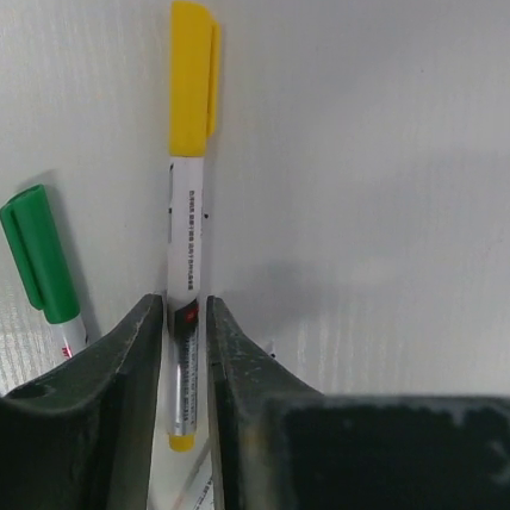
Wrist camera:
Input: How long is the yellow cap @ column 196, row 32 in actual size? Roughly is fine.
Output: Approximately 4 centimetres
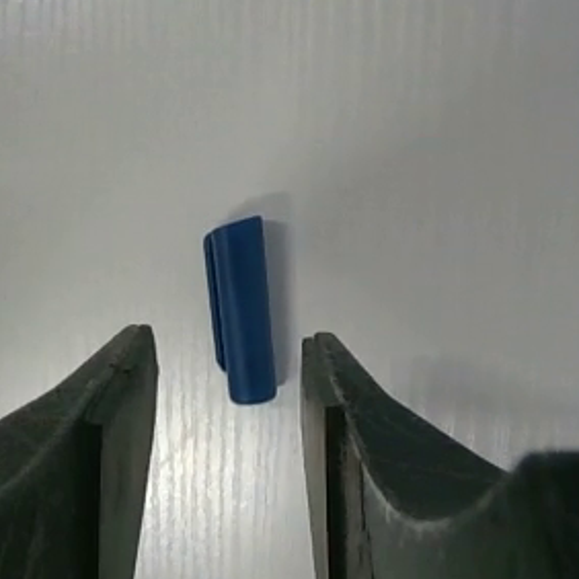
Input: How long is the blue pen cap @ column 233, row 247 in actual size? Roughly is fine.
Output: Approximately 4 centimetres
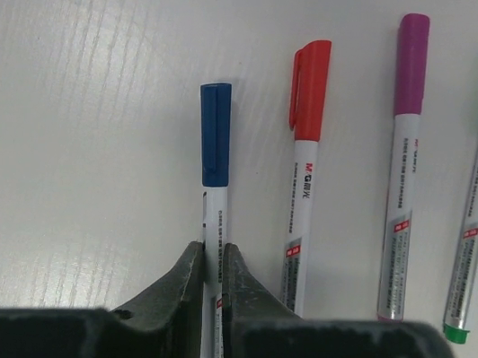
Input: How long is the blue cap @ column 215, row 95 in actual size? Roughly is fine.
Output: Approximately 4 centimetres
